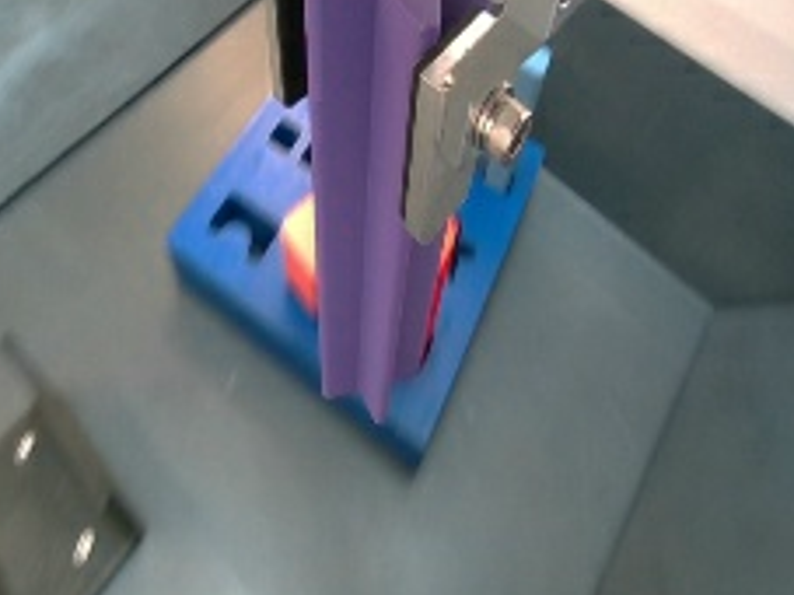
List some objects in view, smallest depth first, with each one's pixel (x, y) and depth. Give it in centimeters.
- red block: [299, 225], 37.1 cm
- blue shape sorter board: [225, 246], 42.4 cm

